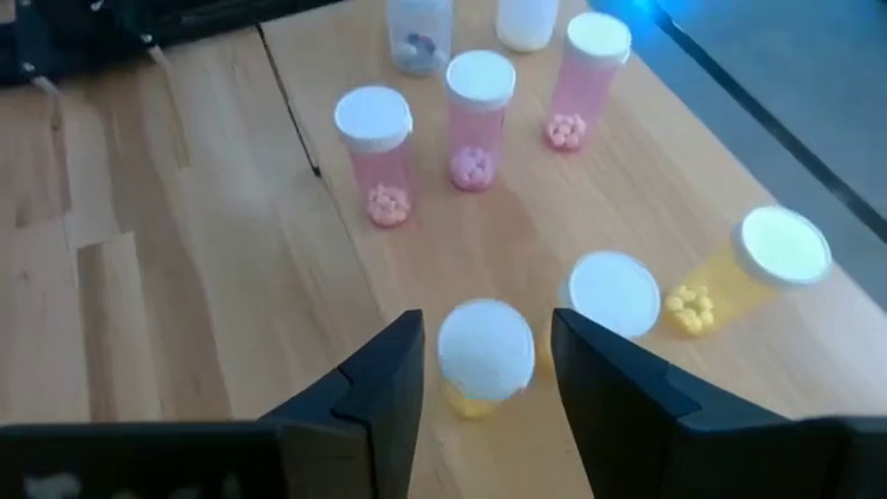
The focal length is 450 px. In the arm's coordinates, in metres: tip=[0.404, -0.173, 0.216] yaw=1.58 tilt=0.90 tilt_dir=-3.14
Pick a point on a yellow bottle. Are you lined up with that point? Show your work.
Yellow bottle: pixel (485, 359)
Spot straight below the gripper: (490, 347)
Offset right in the picture ≈ -0.001 m
Offset up in the picture ≈ -0.003 m
Picture right, in the arm's axes = (cos(yaw), sin(yaw)) = (cos(1.58), sin(1.58)) = (-0.009, 1.000)
Picture up, in the arm's axes = (-sin(yaw), cos(yaw)) = (-1.000, -0.009)
Move = offset right × picture right + offset up × picture up = -0.001 × (-0.009, 1.000) + (-0.003) × (-1.000, -0.009) = (0.003, -0.001) m
New position = tip + move = (0.404, -0.173) + (0.003, -0.001) = (0.407, -0.174) m
Length of the move = √(0.003² + (-0.001)²) = 0.003 m
Lined up (within 0.02 m)? 0.003 < 0.02, so yes
